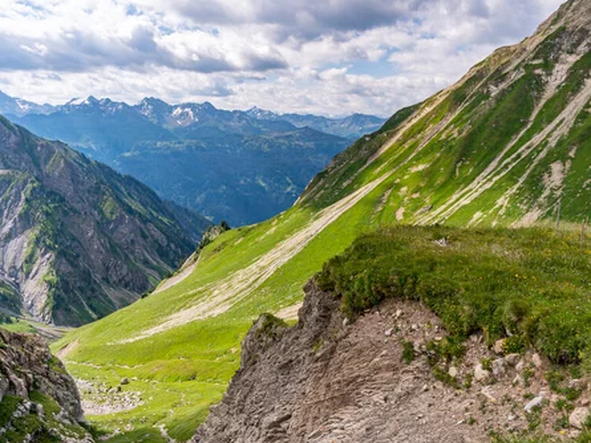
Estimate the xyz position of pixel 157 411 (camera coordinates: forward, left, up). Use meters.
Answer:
(62.26, 20.26, -28.07)

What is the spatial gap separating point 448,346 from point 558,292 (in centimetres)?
477

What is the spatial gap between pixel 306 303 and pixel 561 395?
626 inches

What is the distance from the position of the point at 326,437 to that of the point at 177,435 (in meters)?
41.3

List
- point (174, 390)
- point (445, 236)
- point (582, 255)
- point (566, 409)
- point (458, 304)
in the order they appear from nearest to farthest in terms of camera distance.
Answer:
point (566, 409), point (458, 304), point (582, 255), point (445, 236), point (174, 390)

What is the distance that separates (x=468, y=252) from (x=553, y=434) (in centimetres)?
1097

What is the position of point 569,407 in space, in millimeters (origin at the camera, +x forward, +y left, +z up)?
(11557, -7601, -5182)

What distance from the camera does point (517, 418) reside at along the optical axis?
12.3 meters

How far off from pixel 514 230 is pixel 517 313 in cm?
1364

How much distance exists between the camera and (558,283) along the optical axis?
56.2ft

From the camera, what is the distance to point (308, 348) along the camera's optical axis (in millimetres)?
23835

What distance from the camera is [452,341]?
15991 mm

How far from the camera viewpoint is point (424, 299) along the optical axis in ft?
59.7

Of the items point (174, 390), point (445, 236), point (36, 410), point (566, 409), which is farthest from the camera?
point (174, 390)

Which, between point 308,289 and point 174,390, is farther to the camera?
point 174,390

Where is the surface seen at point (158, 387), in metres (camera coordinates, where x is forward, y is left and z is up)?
(73.81, 23.82, -29.15)

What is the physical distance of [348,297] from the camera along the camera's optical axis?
2128 cm

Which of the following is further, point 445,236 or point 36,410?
point 36,410

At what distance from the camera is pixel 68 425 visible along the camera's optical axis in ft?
141

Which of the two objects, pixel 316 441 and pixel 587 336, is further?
pixel 316 441

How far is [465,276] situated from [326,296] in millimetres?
8223

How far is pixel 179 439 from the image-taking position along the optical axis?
165 feet

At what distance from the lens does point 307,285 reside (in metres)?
27.9
